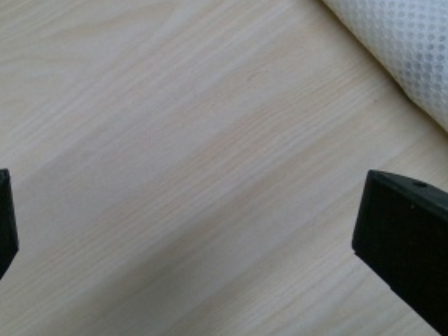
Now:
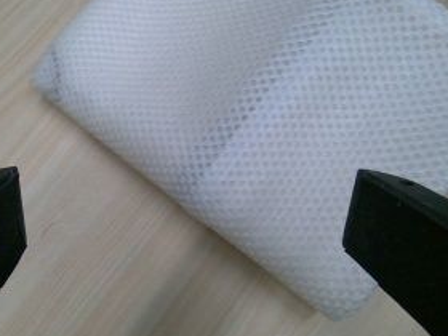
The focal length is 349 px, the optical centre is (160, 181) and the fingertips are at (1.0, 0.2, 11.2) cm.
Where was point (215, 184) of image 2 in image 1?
out of view
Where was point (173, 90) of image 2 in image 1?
out of view
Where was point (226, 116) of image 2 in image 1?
out of view
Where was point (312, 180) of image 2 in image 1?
out of view
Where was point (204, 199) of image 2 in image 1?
[433, 92]
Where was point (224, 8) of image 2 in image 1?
out of view
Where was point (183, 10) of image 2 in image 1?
out of view
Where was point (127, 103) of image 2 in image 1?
out of view
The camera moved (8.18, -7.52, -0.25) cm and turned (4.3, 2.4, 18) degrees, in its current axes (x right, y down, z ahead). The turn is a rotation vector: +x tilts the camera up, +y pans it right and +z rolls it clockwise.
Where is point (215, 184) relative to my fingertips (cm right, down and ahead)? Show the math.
Same point in image 1: out of view, so can't triangulate
Estimated depth ≈ 17.1 cm
Right of the camera = (x − centre x) × depth / focal length = (215 − 160) × 17.1 / 349 = 2.7 cm
Down from the camera = (y − centre y) × depth / focal length = (184 − 181) × 17.1 / 349 = 0.1 cm
Offset = (right, down, depth) − fingertips = (2.7, 0.1, 17.1) − (1.0, 0.2, 11.2) = (1.7, -0.1, 5.9) cm
If I closed now, would that point be between the fingertips? no
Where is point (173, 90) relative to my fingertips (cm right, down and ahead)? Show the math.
Same point in image 1: out of view, so can't triangulate
Estimated depth ≈ 19.1 cm
Right of the camera = (x − centre x) × depth / focal length = (173 − 160) × 19.1 / 349 = 0.7 cm
Down from the camera = (y − centre y) × depth / focal length = (90 − 181) × 19.1 / 349 = -5.0 cm
Offset = (right, down, depth) − fingertips = (0.7, -5.0, 19.1) − (1.0, 0.2, 11.2) = (-0.3, -5.2, 7.9) cm
If I closed now, would that point be between the fingertips? no
